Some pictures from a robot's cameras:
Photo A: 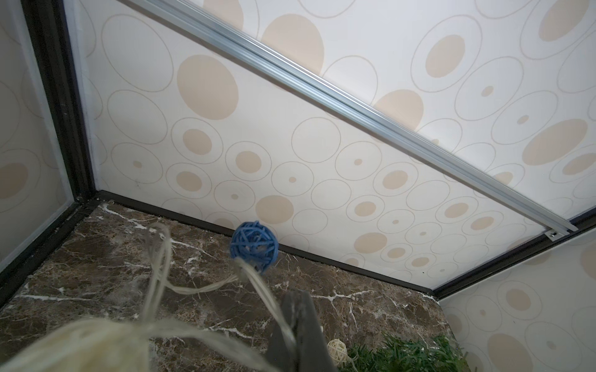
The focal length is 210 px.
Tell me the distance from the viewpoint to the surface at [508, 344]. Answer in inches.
approx. 25.1 in
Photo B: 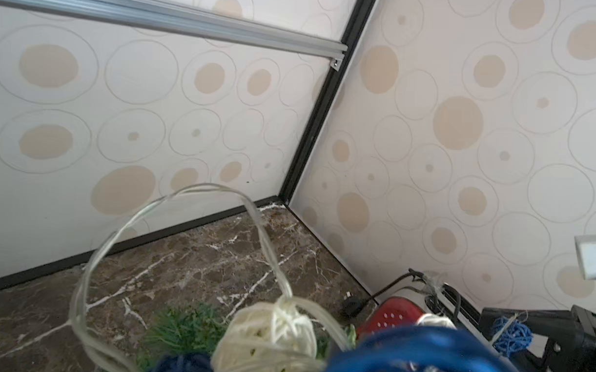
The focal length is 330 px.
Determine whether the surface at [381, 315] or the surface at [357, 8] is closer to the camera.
the surface at [381, 315]
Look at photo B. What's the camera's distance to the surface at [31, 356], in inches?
approx. 20.6 in
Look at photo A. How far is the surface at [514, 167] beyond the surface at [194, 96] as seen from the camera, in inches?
approx. 3.9 in
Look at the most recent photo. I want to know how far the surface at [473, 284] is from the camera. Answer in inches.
approx. 26.7 in
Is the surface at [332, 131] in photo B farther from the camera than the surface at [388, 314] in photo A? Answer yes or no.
yes
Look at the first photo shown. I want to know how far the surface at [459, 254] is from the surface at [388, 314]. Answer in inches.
approx. 12.5 in
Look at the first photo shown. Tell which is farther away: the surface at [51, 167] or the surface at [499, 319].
the surface at [499, 319]
